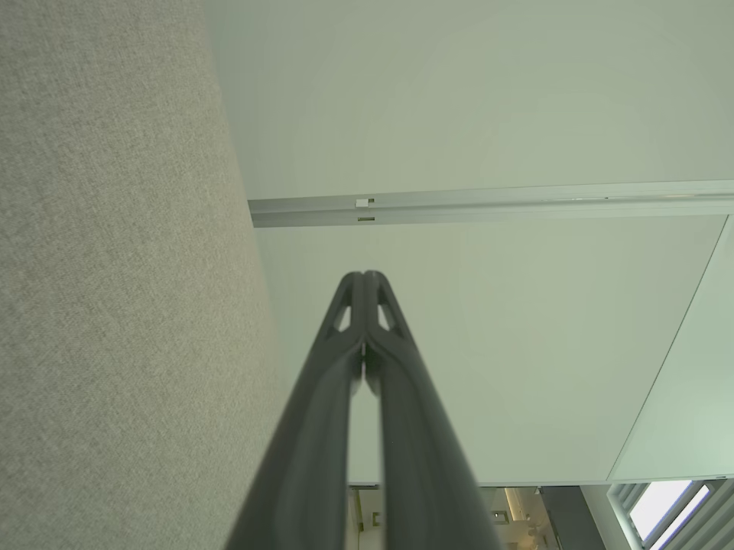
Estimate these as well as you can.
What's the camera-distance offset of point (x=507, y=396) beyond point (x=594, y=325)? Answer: About 136 millimetres further away.
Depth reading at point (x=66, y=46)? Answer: That's 155 millimetres.
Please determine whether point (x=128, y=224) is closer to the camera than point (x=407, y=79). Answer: Yes
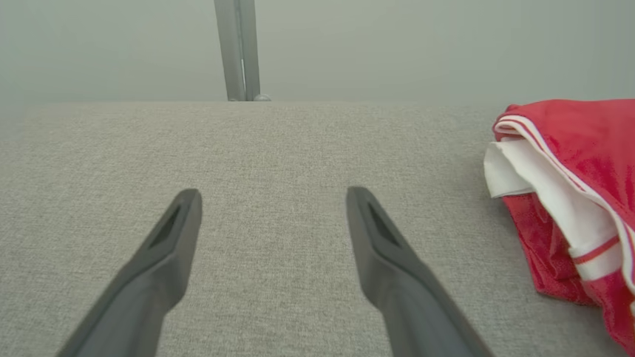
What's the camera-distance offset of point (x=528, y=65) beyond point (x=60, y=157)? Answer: About 390 millimetres further away.
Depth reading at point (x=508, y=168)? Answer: That's 254 millimetres.
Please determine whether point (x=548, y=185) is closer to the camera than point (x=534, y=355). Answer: No
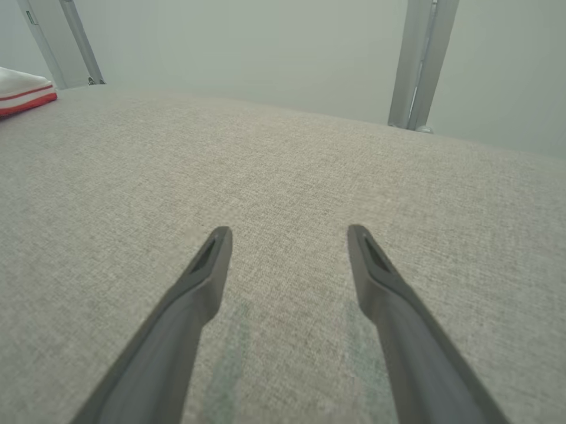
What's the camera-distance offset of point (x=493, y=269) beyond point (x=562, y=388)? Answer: About 38 millimetres further away.
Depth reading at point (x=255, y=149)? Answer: That's 236 millimetres.
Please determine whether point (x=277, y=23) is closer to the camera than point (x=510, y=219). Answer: No
